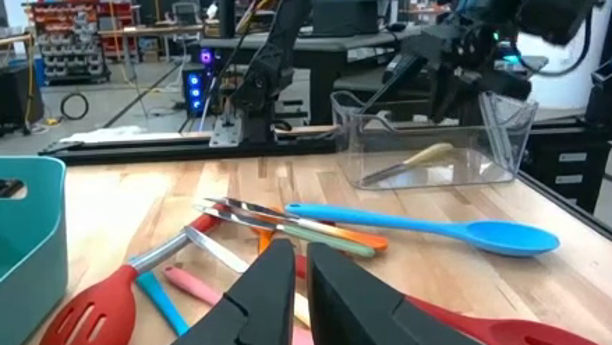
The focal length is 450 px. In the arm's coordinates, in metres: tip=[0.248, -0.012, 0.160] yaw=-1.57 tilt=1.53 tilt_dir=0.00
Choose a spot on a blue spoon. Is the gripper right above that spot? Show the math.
Blue spoon: at (506, 238)
Going straight down, the gripper lands: below the image
Error right in the image ≈ 0.241 m
Error up in the image ≈ 0.321 m
Image right, in the arm's axes = (cos(yaw), sin(yaw)) = (cos(-1.57), sin(-1.57)) = (0.001, -1.000)
Image up, in the arm's axes = (-sin(yaw), cos(yaw)) = (1.000, 0.001)
Move = error right × image right + error up × image up = 0.241 × (0.001, -1.000) + 0.321 × (1.000, 0.001) = (0.321, -0.241) m
Target = tip + move = (0.248, -0.012) + (0.321, -0.241) = (0.569, -0.253) m
Length of the move = √(0.321² + (-0.241)²) = 0.401 m
Lined up (within 0.02 m)? 0.401 ≥ 0.02, so no
